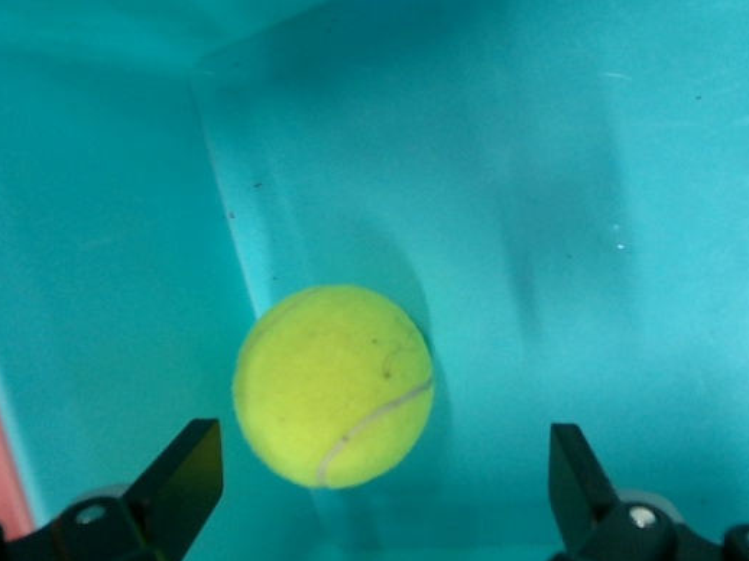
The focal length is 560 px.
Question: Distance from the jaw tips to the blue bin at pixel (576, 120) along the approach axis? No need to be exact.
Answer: ~1 in

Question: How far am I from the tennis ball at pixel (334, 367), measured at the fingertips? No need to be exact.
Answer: ~1 in

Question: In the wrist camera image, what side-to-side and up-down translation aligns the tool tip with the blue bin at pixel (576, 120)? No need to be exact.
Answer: 2 in right / 4 in up

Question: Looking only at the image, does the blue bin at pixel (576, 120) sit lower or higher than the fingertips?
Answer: higher

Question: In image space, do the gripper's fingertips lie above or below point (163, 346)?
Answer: below

